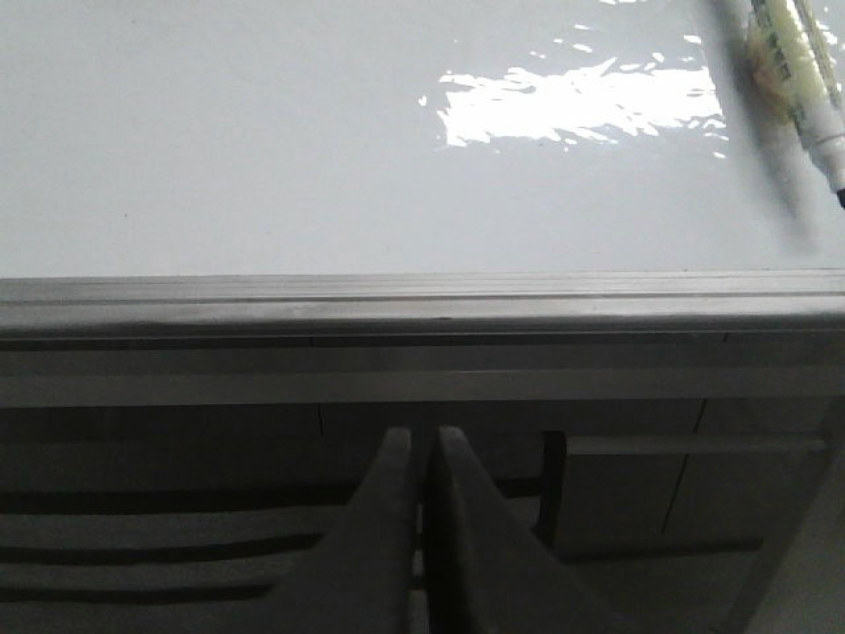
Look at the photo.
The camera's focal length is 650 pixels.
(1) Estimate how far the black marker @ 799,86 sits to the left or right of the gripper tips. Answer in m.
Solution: 0.139 meters right
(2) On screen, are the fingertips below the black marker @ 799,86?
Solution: yes
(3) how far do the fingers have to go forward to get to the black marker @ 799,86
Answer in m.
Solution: 0.150 meters
